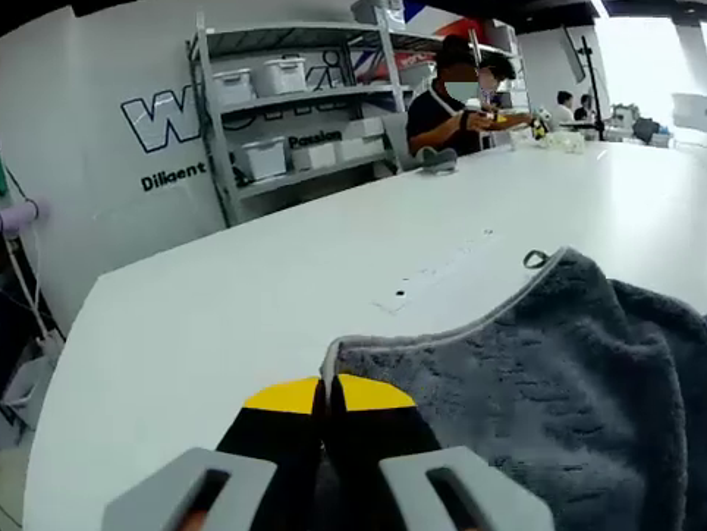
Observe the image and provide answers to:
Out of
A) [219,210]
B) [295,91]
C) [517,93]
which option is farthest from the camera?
[517,93]

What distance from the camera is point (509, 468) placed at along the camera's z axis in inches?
5.36

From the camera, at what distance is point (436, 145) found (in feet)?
4.665

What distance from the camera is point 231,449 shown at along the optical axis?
66 millimetres

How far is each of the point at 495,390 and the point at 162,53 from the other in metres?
3.039

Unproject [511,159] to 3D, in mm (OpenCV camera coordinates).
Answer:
(639, -411, 1077)

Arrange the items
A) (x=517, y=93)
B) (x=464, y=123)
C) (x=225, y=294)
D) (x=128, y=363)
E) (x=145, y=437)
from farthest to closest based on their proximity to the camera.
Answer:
(x=517, y=93)
(x=464, y=123)
(x=225, y=294)
(x=128, y=363)
(x=145, y=437)

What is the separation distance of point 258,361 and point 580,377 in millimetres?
295

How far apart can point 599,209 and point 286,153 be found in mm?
2681

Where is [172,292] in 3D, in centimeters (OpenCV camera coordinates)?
(-32.4, 5.6, 49.0)

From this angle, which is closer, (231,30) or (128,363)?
(128,363)

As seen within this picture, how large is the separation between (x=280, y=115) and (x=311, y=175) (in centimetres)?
99.2

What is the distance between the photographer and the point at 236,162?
2331mm

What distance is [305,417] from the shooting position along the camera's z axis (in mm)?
86

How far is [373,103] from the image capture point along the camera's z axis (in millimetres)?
3112

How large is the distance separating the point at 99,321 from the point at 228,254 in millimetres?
315

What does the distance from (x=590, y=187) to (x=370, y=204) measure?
599 mm

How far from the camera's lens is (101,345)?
1.149ft

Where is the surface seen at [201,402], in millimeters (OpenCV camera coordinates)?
(-141, 134, 249)

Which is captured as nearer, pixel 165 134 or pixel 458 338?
pixel 458 338

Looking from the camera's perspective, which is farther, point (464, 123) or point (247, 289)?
point (464, 123)

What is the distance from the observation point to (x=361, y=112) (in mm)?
3182

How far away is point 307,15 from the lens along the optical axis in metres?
2.470
